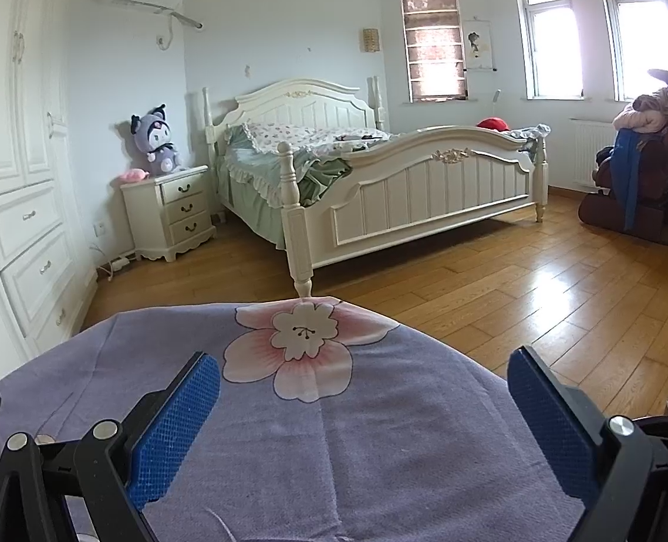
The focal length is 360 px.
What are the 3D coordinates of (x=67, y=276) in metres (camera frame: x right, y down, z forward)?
(-1.375, 0.047, 1.483)

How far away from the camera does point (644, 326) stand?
3.271ft

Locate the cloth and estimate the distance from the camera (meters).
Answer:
(372,449), 0.209 meters

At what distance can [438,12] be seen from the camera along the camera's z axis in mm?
3182

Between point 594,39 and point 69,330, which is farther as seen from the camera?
point 594,39

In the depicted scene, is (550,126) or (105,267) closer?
(105,267)

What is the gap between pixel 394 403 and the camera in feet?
0.79

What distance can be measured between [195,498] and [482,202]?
2133 mm

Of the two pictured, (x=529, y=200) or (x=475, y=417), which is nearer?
(x=475, y=417)

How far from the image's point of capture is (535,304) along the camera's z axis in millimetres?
1320

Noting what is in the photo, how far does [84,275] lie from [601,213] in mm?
3386

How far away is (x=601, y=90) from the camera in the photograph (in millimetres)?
2184

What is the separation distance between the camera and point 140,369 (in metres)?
0.31

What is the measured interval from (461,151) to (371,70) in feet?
7.84

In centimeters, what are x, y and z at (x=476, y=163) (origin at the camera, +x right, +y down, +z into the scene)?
(80.7, -61.0, 188.4)

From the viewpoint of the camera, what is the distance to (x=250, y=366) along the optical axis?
0.30m

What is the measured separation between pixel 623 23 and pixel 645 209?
1767mm

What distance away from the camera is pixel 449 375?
0.833 ft
